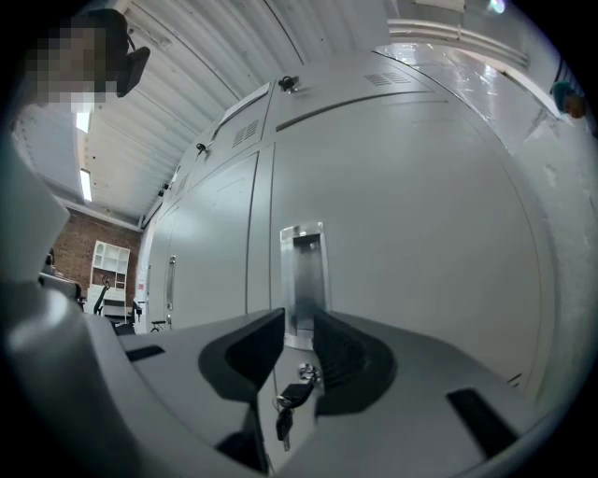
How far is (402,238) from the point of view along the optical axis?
0.090m

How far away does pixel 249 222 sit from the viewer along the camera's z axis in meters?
0.159

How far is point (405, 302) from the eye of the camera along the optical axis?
78 millimetres

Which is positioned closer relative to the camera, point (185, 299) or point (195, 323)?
point (195, 323)

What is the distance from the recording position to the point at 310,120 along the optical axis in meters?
0.168

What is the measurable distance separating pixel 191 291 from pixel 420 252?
286mm

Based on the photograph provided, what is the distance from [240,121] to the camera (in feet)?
0.949

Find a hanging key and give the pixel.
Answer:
[288, 402]

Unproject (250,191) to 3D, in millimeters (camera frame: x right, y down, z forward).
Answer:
(-66, -63, 174)

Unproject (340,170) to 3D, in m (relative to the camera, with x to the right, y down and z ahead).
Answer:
(0.038, -0.067, 0.126)

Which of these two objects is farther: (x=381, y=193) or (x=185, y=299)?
(x=185, y=299)

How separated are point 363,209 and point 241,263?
0.133 m

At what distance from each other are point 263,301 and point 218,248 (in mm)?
102

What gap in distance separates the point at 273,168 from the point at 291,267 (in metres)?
0.129

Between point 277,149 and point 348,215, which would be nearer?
point 348,215

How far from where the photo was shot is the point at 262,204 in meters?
0.158

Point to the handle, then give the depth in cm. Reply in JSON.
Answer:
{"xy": [301, 272], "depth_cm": 11.9}

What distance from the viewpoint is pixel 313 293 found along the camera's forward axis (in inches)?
4.54

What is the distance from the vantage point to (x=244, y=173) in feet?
0.642
